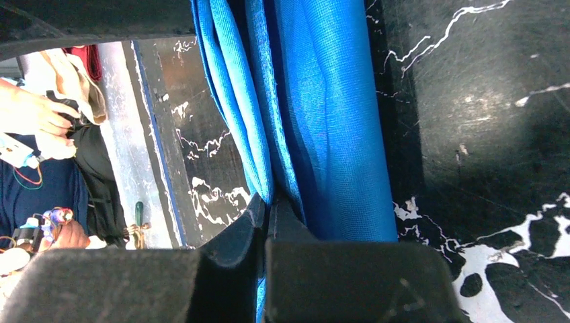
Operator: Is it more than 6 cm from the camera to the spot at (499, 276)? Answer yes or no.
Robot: yes
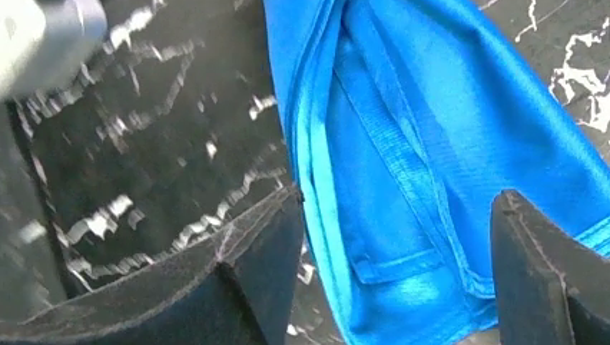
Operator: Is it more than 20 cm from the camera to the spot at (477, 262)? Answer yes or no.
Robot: yes
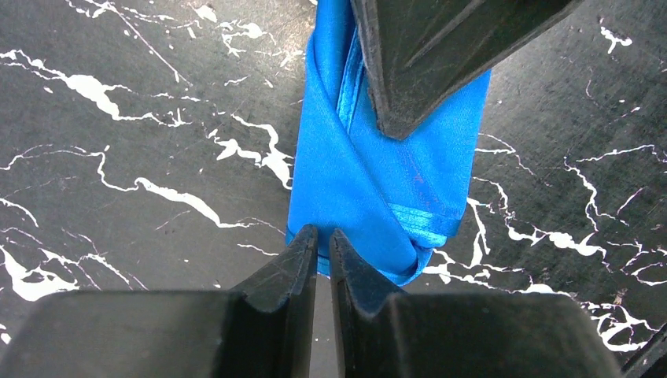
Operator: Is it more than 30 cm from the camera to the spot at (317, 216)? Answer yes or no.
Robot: no
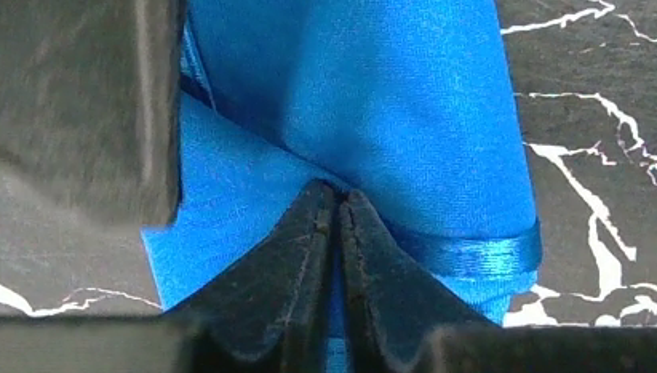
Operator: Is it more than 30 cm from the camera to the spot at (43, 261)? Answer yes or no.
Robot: no
